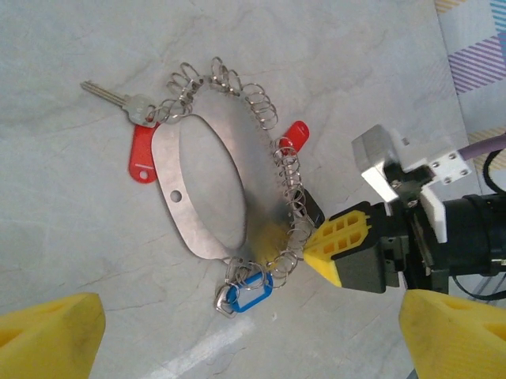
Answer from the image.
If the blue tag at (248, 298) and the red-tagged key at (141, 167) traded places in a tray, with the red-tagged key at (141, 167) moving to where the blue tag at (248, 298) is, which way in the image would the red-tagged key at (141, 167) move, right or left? right
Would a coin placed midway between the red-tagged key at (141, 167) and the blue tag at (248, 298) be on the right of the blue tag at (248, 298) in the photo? no
